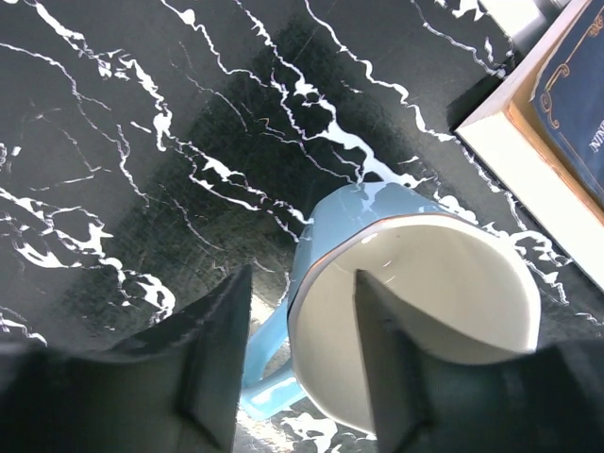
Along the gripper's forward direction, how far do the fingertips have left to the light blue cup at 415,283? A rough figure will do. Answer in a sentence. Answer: Only counting the approach direction, the light blue cup at 415,283 is forward of the fingertip plane by 1 in.
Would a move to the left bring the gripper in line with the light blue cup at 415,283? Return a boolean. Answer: False
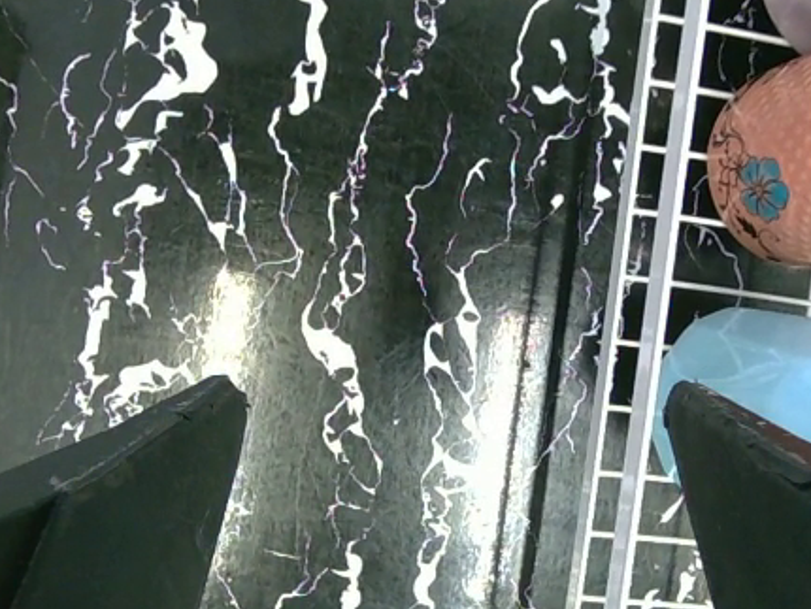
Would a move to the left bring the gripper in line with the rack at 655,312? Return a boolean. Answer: False
